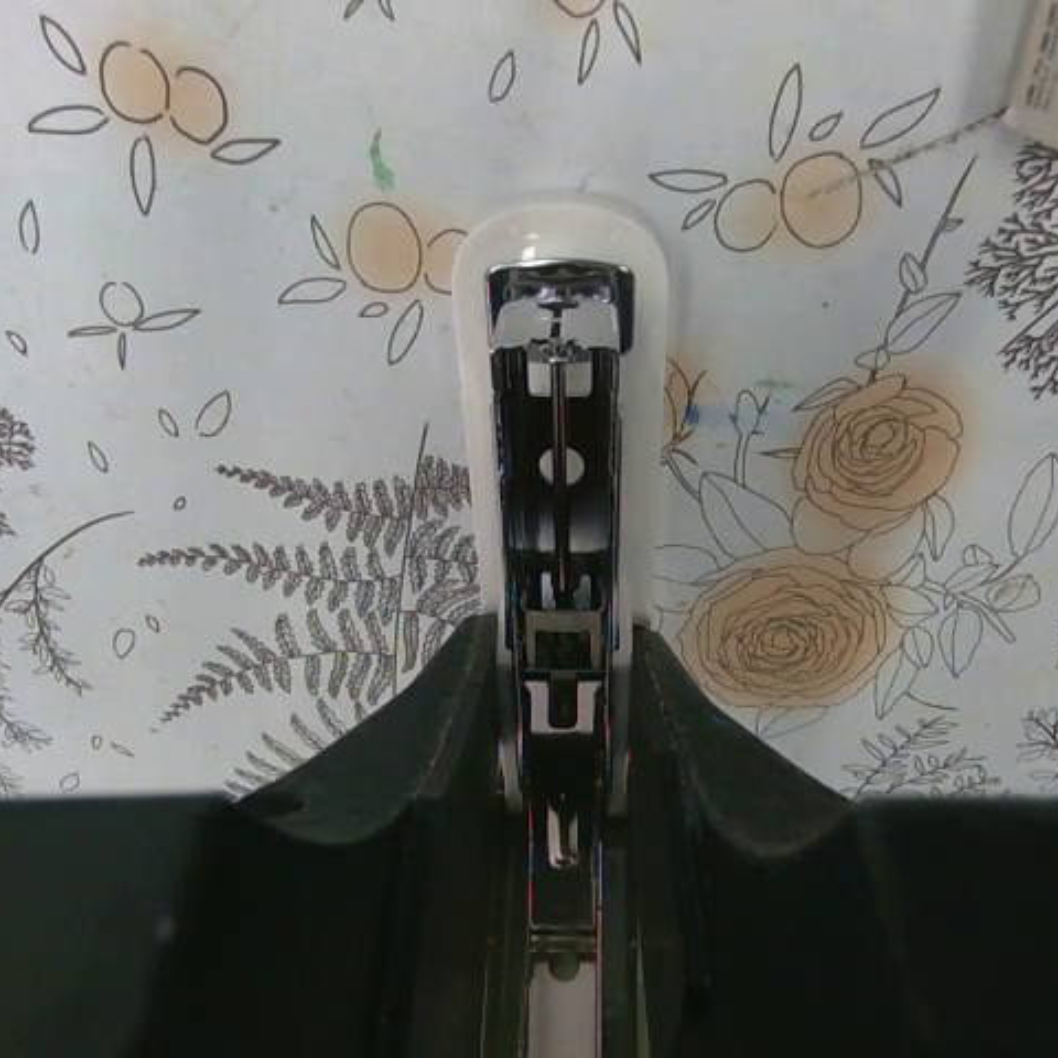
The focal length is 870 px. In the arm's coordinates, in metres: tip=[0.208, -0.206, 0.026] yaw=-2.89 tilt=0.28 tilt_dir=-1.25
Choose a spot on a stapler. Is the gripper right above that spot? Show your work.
Stapler: at (552, 858)
Spot straight below the gripper: (567, 641)
Error right in the picture ≈ -0.001 m
Error up in the picture ≈ -0.017 m
Picture right, in the arm's axes = (cos(yaw), sin(yaw)) = (cos(-2.89), sin(-2.89)) = (-0.969, -0.249)
Picture up, in the arm's axes = (-sin(yaw), cos(yaw)) = (0.249, -0.969)
Move = error right * picture right + error up * picture up = -0.001 * (-0.969, -0.249) + (-0.017) * (0.249, -0.969) = (-0.003, 0.017) m
New position = tip + move = (0.208, -0.206) + (-0.003, 0.017) = (0.205, -0.189) m
Length of the move = sqrt((-0.003)^2 + 0.017^2) = 0.017 m
Lined up (within 0.02 m)? 0.017 < 0.02, so yes
